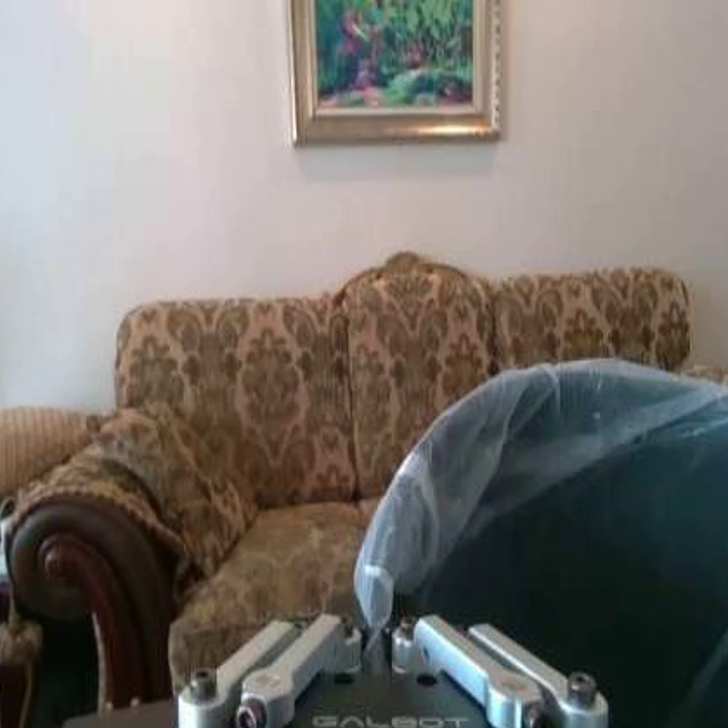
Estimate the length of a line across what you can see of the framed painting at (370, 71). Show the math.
True size ~ 79.0 cm
Edges: (292, 71), (500, 71)
Apparent size = 500 - 292 = 208 px
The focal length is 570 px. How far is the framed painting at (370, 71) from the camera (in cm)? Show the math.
Distance = focal length * true size / apparent size = 570 * 79.0 / 208 = 216.5 cm
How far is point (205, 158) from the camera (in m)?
2.029
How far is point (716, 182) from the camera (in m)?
2.357
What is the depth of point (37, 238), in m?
1.964
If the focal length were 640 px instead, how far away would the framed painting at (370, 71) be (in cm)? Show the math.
Distance = focal length * true size / apparent size = 640 * 79.0 / 208 = 243.1 cm
